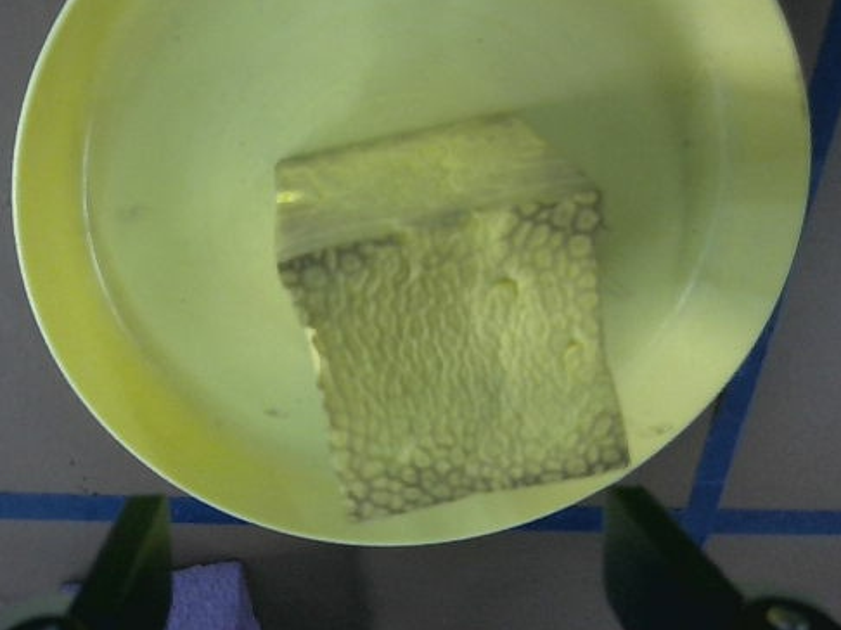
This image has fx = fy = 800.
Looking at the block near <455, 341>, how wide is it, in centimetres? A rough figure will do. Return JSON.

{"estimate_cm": 6}

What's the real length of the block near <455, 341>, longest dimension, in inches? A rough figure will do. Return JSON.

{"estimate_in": 3}

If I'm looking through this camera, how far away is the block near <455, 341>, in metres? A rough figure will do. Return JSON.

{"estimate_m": 0.15}

